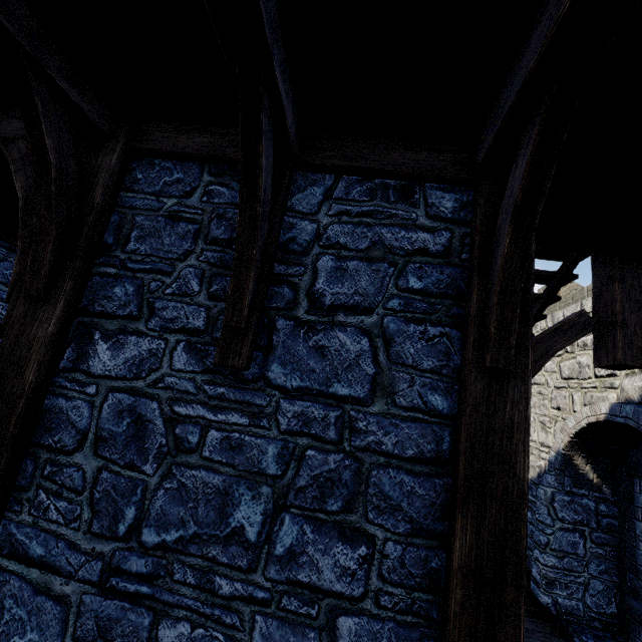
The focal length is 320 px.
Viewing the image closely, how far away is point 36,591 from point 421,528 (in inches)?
88.0

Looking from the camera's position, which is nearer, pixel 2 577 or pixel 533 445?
pixel 2 577

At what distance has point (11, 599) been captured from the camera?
185 centimetres

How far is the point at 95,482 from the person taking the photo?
1.97m

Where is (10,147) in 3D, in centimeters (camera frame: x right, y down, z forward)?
(-251, -140, 259)

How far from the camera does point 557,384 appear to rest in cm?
688

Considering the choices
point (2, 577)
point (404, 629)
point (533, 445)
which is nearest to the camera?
point (404, 629)

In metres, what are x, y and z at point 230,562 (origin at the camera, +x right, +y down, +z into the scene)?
(-0.51, 1.35, 1.80)

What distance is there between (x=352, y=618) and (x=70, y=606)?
5.21ft

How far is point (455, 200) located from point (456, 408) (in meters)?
1.39

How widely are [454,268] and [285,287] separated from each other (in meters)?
1.12

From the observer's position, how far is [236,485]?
6.21ft

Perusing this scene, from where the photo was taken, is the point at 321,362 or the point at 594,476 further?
the point at 594,476

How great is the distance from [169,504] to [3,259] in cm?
606

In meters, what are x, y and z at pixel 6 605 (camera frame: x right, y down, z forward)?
(-1.81, 1.64, 1.85)

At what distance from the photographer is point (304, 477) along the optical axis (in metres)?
1.87

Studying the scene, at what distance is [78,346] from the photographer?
2.20 metres

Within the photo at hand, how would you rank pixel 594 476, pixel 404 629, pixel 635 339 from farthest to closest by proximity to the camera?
1. pixel 594 476
2. pixel 635 339
3. pixel 404 629

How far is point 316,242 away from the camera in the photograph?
2227 millimetres

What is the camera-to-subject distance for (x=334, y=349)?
2.03 m

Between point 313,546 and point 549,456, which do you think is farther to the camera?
point 549,456

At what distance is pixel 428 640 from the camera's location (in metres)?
1.63

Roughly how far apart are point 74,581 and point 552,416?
26.7 ft
